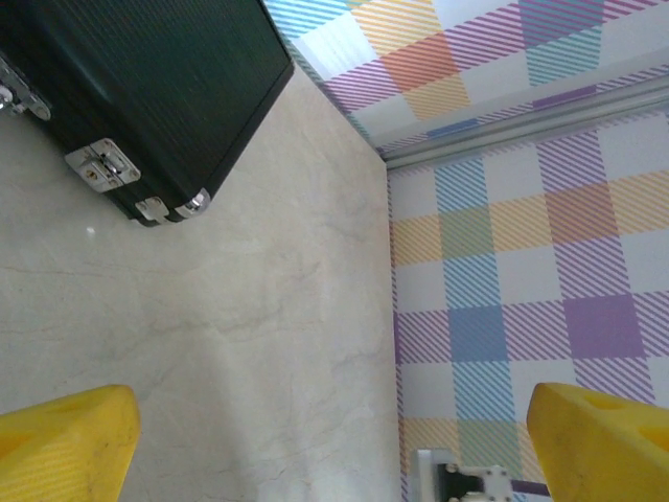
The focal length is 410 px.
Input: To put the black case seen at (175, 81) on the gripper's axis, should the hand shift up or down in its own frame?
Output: Up
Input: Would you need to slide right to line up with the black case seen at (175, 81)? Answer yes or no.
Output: No
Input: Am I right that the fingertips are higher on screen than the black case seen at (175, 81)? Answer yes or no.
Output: No
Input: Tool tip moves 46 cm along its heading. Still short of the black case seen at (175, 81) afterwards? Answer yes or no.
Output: No
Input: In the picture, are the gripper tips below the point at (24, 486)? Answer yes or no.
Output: No
